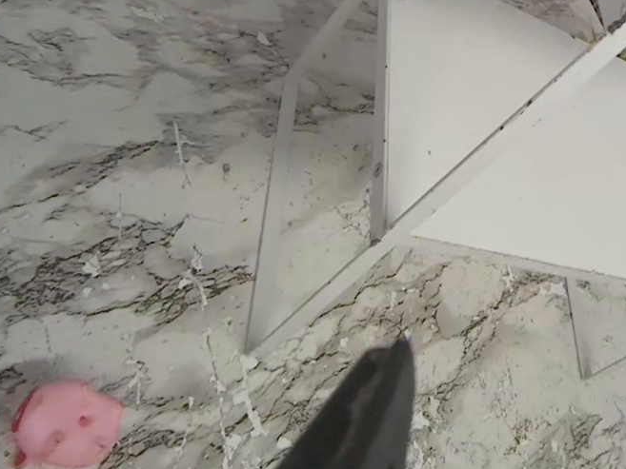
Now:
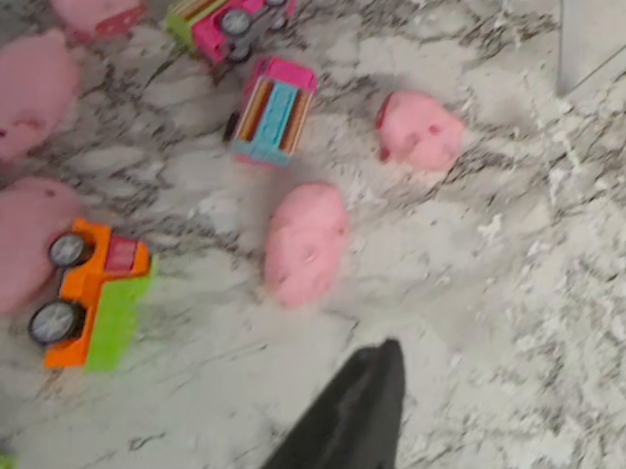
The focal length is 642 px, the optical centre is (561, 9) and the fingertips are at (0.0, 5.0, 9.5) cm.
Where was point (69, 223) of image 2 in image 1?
out of view
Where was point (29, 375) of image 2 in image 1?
out of view
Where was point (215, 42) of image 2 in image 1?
out of view
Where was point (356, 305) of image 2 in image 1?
out of view
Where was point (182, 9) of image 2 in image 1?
out of view
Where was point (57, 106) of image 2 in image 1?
out of view
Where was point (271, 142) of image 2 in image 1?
out of view
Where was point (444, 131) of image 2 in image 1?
[97, 421]
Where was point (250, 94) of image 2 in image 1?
out of view
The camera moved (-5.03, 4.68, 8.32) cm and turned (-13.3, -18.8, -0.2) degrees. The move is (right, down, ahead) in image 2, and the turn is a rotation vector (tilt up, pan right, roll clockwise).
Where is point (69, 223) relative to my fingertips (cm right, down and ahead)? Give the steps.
In image 1: out of view, so can't triangulate
Depth ≈ 23.8 cm
Right of the camera ≈ -18.3 cm
Down from the camera ≈ 7.4 cm
Offset = (right, down, depth) − fingertips = (-18.3, 7.4, 23.8) − (0.0, 5.0, 9.5) = (-18.3, 2.4, 14.3) cm
Would closing now pinch that exact spot? no
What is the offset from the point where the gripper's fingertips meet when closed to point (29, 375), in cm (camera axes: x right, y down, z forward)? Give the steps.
In image 1: out of view, so can't triangulate
Depth ≈ 23.3 cm
Right of the camera ≈ -19.4 cm
Down from the camera ≈ 12.5 cm
Offset = (right, down, depth) − fingertips = (-19.4, 12.5, 23.3) − (0.0, 5.0, 9.5) = (-19.4, 7.5, 13.8) cm
Would closing now pinch that exact spot? no
